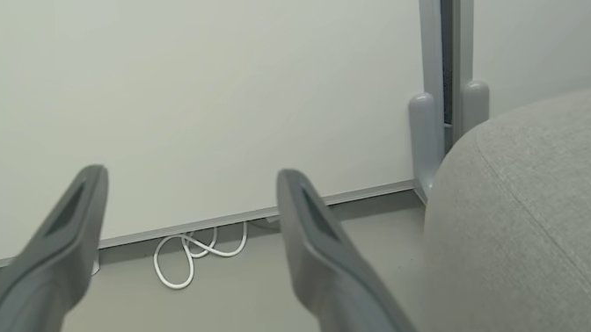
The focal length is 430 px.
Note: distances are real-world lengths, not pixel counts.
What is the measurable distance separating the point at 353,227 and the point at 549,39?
0.430 m

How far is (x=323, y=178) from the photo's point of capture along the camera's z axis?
2.628ft

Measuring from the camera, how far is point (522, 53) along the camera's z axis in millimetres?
731

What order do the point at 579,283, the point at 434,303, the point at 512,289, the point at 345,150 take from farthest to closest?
the point at 345,150
the point at 434,303
the point at 512,289
the point at 579,283

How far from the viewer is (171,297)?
77.5 cm

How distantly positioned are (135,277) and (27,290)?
0.839 m

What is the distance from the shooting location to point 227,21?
63.5 centimetres

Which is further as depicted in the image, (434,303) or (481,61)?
(481,61)

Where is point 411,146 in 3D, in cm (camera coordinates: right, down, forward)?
(19.1, -3.4, 79.2)

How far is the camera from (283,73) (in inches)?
27.16

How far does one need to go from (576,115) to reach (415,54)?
32.7 centimetres

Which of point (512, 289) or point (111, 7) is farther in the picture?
point (111, 7)

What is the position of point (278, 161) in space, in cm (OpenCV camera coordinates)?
(-3.2, -0.9, 76.9)

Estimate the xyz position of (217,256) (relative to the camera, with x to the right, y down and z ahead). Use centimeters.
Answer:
(-15.4, 18.0, 85.1)

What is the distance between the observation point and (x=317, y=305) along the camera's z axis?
82mm

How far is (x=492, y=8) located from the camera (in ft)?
2.255

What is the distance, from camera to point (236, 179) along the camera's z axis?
0.782 metres

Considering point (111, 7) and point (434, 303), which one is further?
point (111, 7)

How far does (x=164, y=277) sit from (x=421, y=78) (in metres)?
0.582

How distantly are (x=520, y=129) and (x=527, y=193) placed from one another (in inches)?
3.32

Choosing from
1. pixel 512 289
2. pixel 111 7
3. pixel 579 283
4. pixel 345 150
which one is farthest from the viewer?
pixel 345 150

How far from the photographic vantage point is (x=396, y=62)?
709 millimetres

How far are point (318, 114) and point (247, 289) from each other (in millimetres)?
330
